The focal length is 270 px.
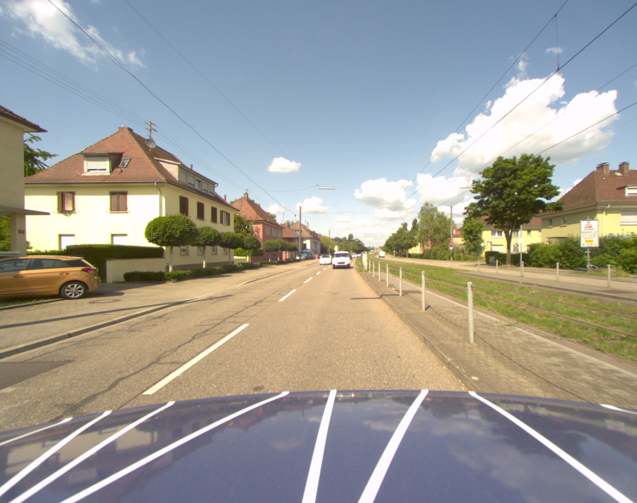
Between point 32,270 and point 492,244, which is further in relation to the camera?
point 492,244

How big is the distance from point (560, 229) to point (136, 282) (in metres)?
42.4

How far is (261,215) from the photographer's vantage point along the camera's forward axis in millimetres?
45100

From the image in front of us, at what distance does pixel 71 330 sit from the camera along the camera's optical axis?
6494mm

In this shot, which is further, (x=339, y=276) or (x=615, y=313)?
(x=339, y=276)

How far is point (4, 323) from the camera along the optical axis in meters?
7.16

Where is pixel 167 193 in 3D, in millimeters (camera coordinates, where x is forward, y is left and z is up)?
(20478, 10949, 4213)

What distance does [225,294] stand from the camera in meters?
12.2

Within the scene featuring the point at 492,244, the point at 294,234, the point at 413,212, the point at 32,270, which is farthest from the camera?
the point at 294,234

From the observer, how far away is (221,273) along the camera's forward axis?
20.8 m

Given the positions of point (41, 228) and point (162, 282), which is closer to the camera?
point (162, 282)

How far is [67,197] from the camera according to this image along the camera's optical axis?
20520 millimetres

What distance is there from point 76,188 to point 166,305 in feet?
58.4

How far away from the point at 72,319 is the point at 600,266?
3152 cm

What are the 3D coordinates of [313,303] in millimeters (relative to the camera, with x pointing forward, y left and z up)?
(9281, 158, -1776)

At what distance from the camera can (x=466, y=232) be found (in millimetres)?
47750

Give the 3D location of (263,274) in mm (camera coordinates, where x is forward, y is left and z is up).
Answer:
(21462, 4262, -1868)

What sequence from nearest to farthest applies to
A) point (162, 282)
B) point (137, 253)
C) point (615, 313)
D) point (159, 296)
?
1. point (615, 313)
2. point (159, 296)
3. point (162, 282)
4. point (137, 253)

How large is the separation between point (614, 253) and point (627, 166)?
1829 centimetres

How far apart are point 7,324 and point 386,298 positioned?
10.2 meters

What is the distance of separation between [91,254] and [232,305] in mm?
11325

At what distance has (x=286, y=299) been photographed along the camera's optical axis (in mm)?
10131

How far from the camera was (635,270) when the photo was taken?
17679mm
